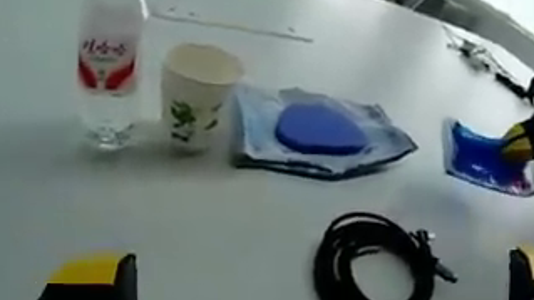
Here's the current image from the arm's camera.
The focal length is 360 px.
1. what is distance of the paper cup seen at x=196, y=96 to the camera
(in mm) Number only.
269
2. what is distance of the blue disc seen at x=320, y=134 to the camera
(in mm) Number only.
386
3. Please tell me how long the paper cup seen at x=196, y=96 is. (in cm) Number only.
9.0
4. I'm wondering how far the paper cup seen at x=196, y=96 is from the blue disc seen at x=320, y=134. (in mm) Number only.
158
